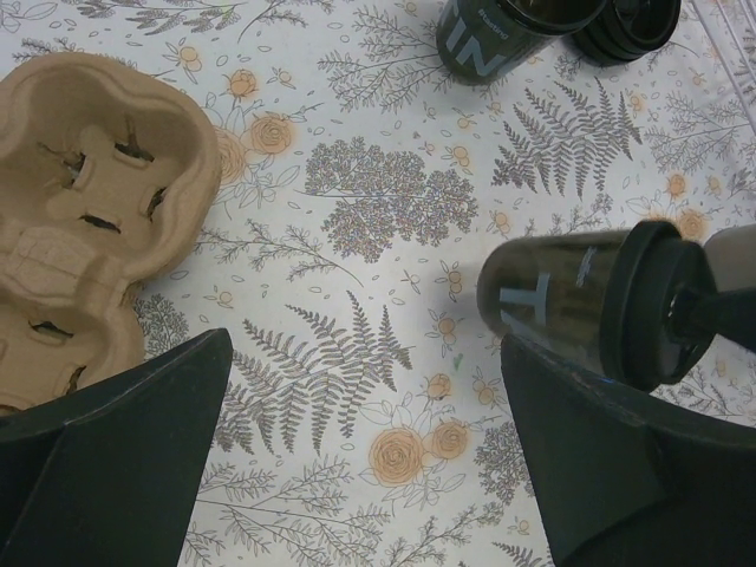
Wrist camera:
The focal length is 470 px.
### Describe the black lid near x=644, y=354's position with the gripper's fingertips as the reference point: three values x, y, z in millimeters, camera axes x right, y down, z forward.
(126, 12, 58)

### Give the brown pulp cup carrier's location relative to the fingertip point as (x, y, z) in millimeters; axes follow the camera with x right, y down, z forward.
(-147, -92, 116)

